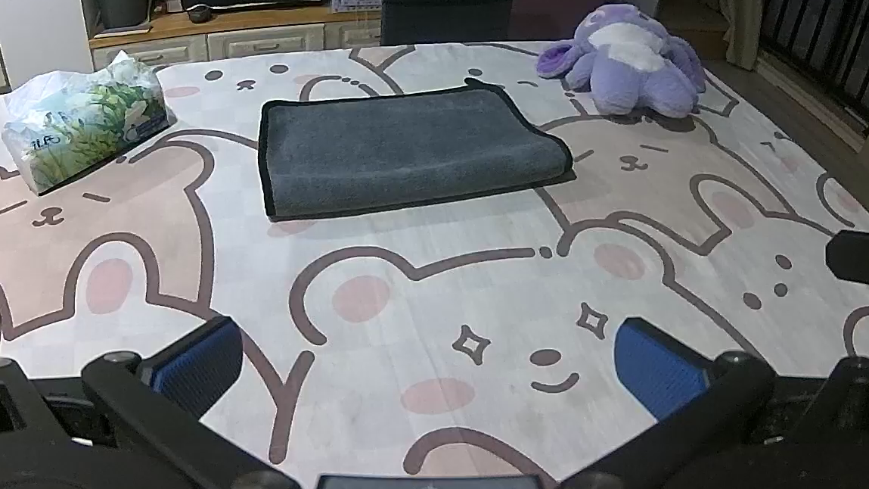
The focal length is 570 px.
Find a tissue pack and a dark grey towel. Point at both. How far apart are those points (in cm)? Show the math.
Tissue pack: pixel (82, 119), depth ≈ 49.4 cm
Dark grey towel: pixel (404, 150), depth ≈ 57.1 cm
Difference across the image ≈ 32.7 cm
Depth difference = 57.1 - 49.4 = 7.7 cm
Distance = sqrt(difference across the image^2 + depth difference^2) = sqrt(32.7^2 + 7.7^2) = 33.6 cm
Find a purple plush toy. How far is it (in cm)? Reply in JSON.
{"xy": [631, 70], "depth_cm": 66.6}
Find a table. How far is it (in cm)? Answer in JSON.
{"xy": [430, 290], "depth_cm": 44.3}
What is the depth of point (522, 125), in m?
0.629
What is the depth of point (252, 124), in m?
0.611
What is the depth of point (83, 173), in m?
0.519
